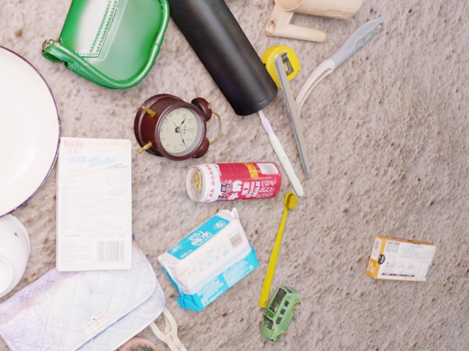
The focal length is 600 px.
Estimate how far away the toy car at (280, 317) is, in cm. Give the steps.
Edges: (291, 287), (268, 339)
Real span across the view: about 9.1 cm
Span in pixels = sqrt((291 - 268)^2 + (339 - 287)^2) = 57 px
Depth = focal length * real span / span in pixels = 600 * 9.1 / 57 = 95.8 cm
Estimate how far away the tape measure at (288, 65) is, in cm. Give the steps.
Edges: (271, 46), (292, 79)
Real span across the view: about 5.6 cm
Span in pixels = sqrt((292 - 271)^2 + (79 - 46)^2) = 39 px
Depth = focal length * real span / span in pixels = 600 * 5.6 / 39 = 86.2 cm
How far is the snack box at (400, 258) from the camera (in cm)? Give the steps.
Edges: (369, 255), (431, 263)
Real span across the view: about 11.6 cm
Span in pixels = sqrt((431 - 369)^2 + (263 - 255)^2) = 63 px
Depth = focal length * real span / span in pixels = 600 * 11.6 / 63 = 110.5 cm
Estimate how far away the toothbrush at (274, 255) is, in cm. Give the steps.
Edges: (292, 192), (263, 308)
Real span across the view: about 18.8 cm
Span in pixels = sqrt((292 - 263)^2 + (308 - 192)^2) = 120 px
Depth = focal length * real span / span in pixels = 600 * 18.8 / 120 = 94.0 cm
